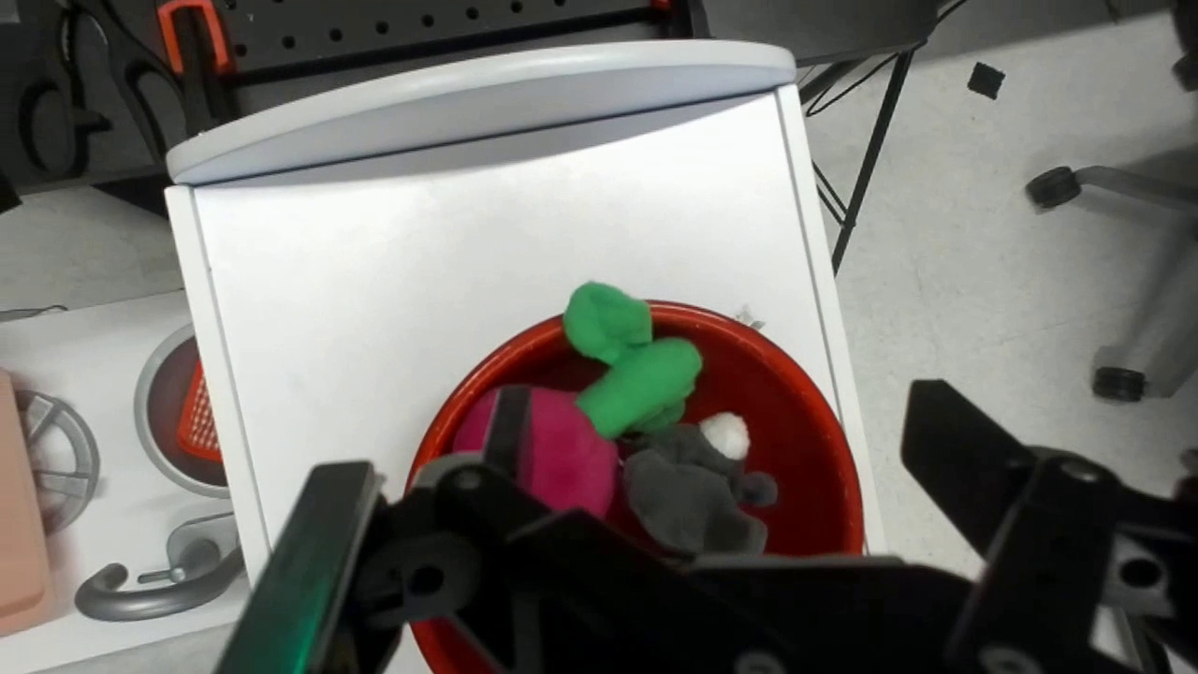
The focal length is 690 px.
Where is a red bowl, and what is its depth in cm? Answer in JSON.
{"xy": [754, 385], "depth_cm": 24.8}
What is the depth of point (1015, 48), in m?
1.231
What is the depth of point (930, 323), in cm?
122.0
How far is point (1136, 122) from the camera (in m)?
1.275
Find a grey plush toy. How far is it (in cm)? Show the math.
Position in the image: (688, 485)
Endpoints: (633, 511), (771, 475)
Span in the image = √((771 − 633)² + (511 − 475)²) = 143 px
Real span ≈ 5.1 cm
Depth = focal length × real span ÷ span in the image = 690 × 5.1 ÷ 143 = 24.6 cm
